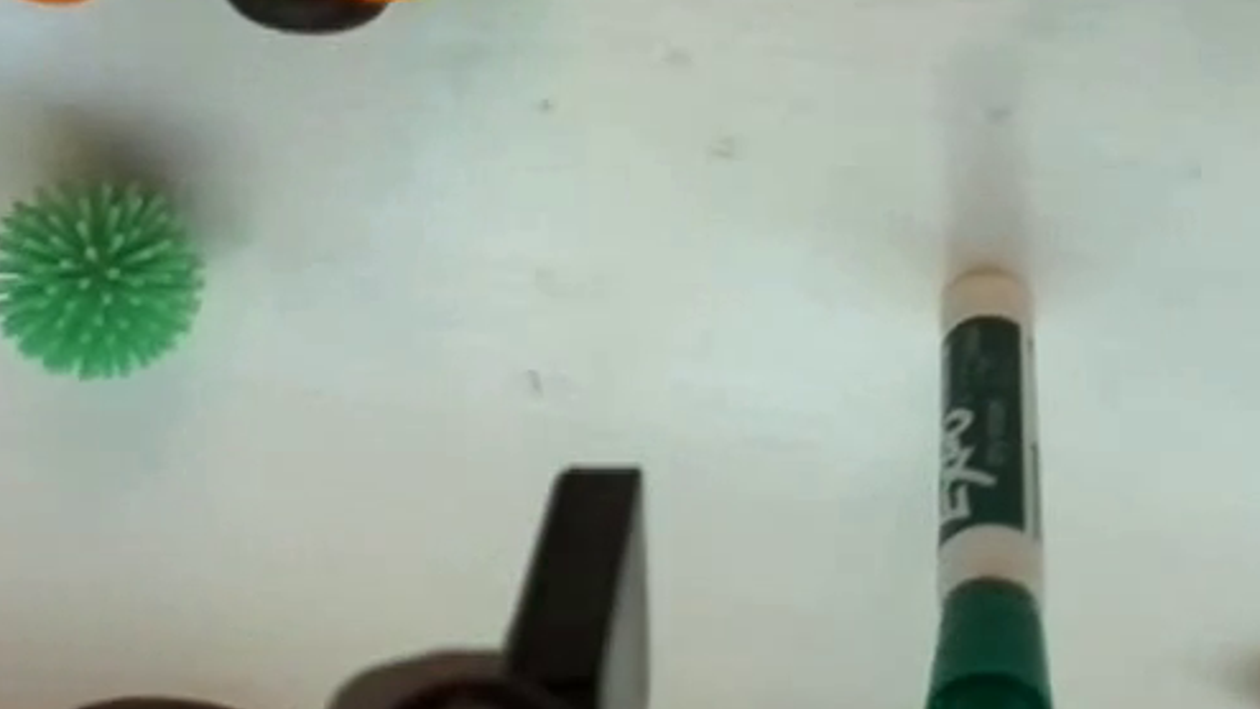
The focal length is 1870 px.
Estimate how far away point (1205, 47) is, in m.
0.331
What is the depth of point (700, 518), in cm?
39.0
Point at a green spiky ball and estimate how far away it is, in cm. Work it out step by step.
Pixel: (95, 263)
Endpoints: (93, 184), (93, 376)
Size in pixels = 376 - 184 = 192 px
Actual size ≈ 3.5 cm
Depth = focal length × actual size / size in pixels = 1870 × 3.5 / 192 = 34.1 cm
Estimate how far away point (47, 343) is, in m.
0.341
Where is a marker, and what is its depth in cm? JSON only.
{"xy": [990, 697], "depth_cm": 25.8}
